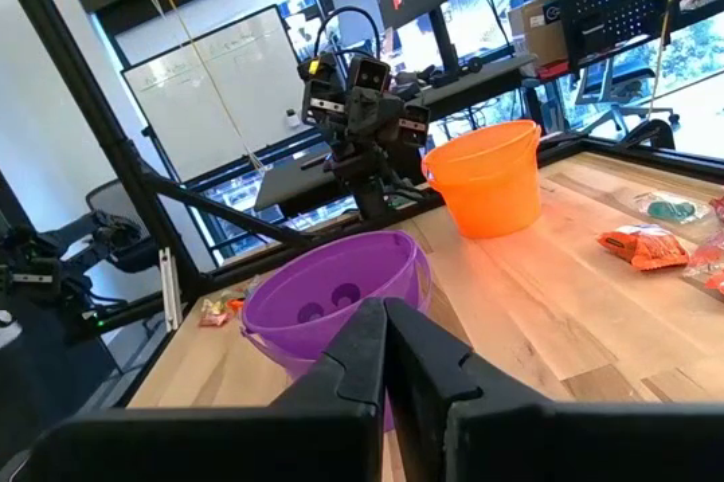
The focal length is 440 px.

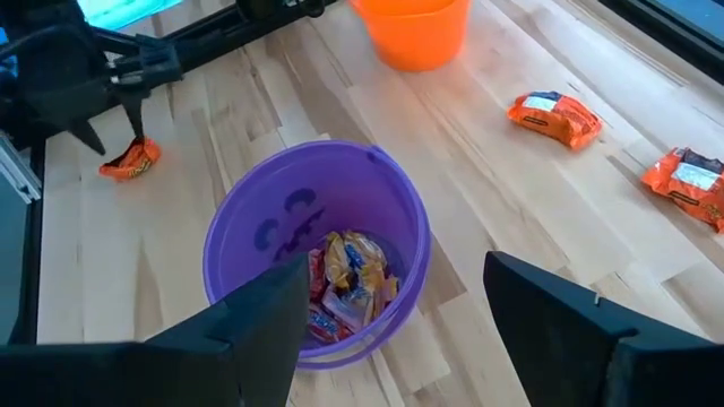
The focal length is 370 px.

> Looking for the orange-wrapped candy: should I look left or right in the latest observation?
Right.
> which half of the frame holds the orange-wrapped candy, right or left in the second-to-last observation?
Right.
